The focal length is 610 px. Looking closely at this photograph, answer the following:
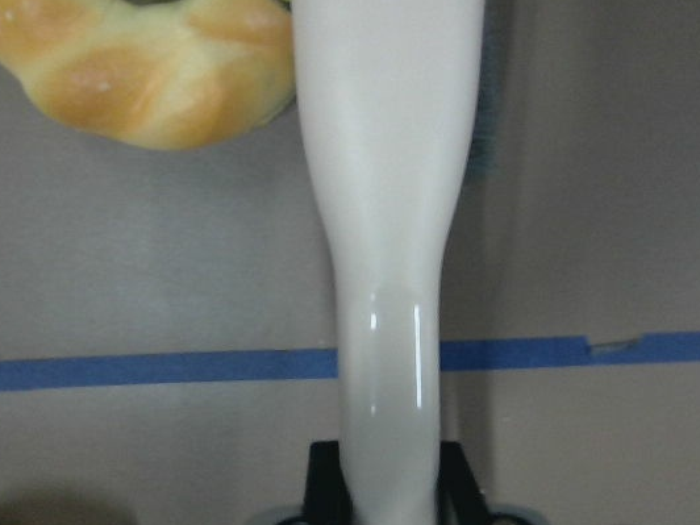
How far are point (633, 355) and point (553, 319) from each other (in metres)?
0.028

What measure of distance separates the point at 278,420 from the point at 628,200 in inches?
4.83

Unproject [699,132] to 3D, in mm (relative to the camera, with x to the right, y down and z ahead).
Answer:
(97, -36, 169)

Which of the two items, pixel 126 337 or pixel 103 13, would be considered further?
pixel 126 337

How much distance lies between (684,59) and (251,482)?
0.178 meters

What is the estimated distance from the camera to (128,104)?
0.456 ft

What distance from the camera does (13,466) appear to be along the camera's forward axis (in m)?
0.193

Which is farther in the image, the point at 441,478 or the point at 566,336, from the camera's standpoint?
the point at 566,336

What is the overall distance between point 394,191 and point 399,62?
27mm

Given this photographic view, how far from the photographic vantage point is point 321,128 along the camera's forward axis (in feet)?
0.438

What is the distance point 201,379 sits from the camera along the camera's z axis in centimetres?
18.6

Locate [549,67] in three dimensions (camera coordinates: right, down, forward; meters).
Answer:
(0.054, -0.053, 0.164)

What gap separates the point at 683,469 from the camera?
196 mm

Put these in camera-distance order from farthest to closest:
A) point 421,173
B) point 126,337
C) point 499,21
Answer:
1. point 126,337
2. point 499,21
3. point 421,173

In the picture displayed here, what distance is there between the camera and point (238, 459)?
19.3 centimetres

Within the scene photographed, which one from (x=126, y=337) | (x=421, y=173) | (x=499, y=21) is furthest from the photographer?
(x=126, y=337)

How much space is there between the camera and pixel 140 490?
0.196m

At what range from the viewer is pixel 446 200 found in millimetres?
137

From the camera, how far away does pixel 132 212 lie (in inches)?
6.78

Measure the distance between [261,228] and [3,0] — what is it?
0.268 ft

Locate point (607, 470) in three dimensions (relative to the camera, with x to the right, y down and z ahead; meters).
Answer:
(0.082, 0.067, 0.196)

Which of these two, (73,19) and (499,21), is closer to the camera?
(73,19)
